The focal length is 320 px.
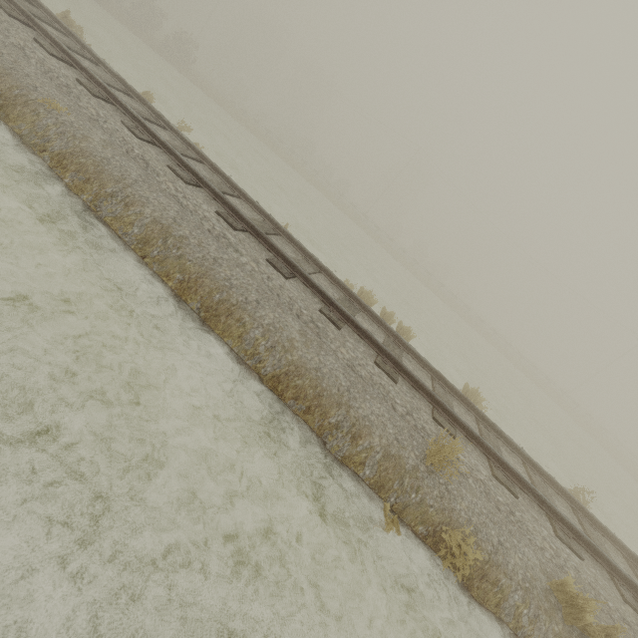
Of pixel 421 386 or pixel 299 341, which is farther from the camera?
pixel 421 386

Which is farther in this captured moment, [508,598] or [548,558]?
[548,558]

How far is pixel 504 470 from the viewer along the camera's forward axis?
5.96 metres

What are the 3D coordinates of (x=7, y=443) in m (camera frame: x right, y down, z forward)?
(-2.66, 1.06, 2.72)

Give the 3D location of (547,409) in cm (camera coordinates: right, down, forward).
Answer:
(1931, 761, 2692)

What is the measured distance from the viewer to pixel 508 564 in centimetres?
439

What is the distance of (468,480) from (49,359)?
603 cm

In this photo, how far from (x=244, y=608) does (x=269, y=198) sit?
1733 cm

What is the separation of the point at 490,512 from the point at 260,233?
20.7 feet

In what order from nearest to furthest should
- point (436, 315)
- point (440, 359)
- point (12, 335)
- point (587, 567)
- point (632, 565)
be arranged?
point (12, 335) → point (587, 567) → point (632, 565) → point (440, 359) → point (436, 315)

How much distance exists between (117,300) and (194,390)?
173 centimetres

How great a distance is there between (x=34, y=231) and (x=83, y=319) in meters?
1.74

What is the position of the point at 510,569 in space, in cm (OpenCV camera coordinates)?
(262, 343, 436)

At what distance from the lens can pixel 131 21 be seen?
103ft

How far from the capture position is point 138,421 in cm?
360

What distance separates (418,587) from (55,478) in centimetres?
434

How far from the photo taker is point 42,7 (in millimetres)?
8977

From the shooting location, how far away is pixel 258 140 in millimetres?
33188

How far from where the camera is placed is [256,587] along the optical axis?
10.3 ft

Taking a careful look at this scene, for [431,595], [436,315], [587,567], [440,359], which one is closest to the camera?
[431,595]

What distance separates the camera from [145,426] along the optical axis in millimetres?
3613

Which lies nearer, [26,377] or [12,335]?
[26,377]

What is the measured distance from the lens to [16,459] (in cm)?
268
